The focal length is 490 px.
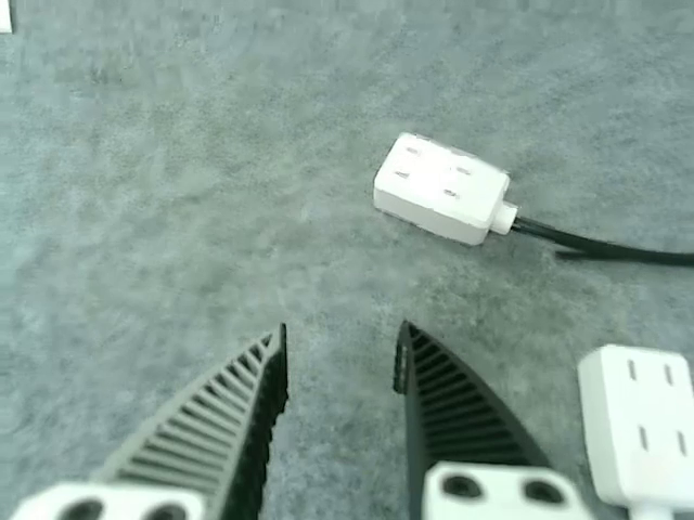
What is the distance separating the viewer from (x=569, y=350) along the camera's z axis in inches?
7.23

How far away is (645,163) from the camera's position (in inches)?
8.89

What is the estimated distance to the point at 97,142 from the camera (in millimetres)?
225

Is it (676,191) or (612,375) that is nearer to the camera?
(612,375)

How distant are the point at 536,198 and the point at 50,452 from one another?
0.21 metres

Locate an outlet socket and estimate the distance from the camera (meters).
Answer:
(442, 200), 0.190 meters

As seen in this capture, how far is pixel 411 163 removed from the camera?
197 mm

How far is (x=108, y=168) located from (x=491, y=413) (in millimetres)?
195

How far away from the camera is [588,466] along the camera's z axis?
0.17 meters

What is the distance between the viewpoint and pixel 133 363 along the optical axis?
178mm

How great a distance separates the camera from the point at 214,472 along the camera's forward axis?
7.9 cm

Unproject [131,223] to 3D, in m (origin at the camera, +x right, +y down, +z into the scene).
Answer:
(-0.090, -0.016, 0.205)

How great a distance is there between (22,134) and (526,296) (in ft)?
0.77

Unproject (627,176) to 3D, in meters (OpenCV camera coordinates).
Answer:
(0.127, -0.038, 0.222)

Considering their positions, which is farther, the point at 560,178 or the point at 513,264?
the point at 560,178

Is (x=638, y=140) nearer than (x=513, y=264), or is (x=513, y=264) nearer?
(x=513, y=264)

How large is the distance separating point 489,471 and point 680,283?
16.6cm

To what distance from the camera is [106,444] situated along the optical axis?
166 millimetres
